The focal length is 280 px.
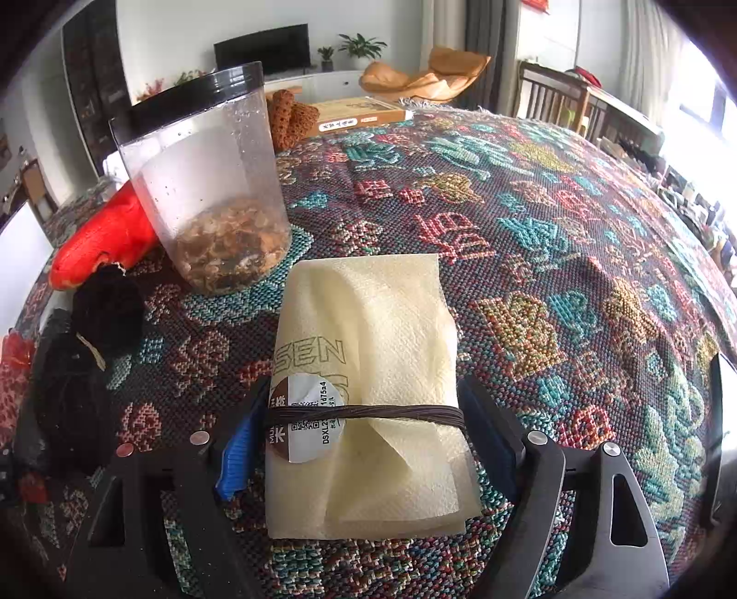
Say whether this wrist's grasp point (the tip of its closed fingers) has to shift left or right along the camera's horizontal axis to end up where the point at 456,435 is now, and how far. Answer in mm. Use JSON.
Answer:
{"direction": "right", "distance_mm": 28}

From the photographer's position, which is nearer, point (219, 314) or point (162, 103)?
point (162, 103)

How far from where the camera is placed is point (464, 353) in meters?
0.131

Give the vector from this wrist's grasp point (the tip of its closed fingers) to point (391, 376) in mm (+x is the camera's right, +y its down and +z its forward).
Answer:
(8, -13, -39)

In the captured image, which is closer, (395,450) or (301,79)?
(395,450)

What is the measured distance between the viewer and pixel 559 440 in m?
0.099

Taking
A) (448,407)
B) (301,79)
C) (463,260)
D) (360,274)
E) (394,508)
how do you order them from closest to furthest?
(394,508), (448,407), (360,274), (463,260), (301,79)

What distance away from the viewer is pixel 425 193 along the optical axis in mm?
219

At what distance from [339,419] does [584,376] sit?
0.131 m

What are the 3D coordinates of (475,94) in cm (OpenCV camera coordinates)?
(98.1, -187.6, 187.8)

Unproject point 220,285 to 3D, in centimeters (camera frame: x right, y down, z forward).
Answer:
(-8.6, -1.1, 15.5)

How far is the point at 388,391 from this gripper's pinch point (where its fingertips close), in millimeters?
44

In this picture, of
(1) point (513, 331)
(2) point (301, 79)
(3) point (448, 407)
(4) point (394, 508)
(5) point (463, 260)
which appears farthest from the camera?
(2) point (301, 79)

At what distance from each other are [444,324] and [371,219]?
0.123 meters

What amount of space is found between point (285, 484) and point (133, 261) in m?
0.176

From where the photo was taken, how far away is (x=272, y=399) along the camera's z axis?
0.297 feet

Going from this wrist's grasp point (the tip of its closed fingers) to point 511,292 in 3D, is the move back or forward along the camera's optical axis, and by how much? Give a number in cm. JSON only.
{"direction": "forward", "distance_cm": 2.5}

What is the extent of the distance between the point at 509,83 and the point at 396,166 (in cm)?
246.3

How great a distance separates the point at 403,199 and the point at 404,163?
7.3cm

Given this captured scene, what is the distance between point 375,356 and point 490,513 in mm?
82

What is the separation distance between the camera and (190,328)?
0.144m

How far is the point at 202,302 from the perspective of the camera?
0.156 meters

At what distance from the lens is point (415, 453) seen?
0.244 feet

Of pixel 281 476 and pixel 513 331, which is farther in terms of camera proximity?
pixel 513 331

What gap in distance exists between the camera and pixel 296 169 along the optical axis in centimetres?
25.6

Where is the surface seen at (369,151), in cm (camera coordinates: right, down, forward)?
(0.5, -16.6, 27.6)

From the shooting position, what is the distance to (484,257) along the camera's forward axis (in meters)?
0.172
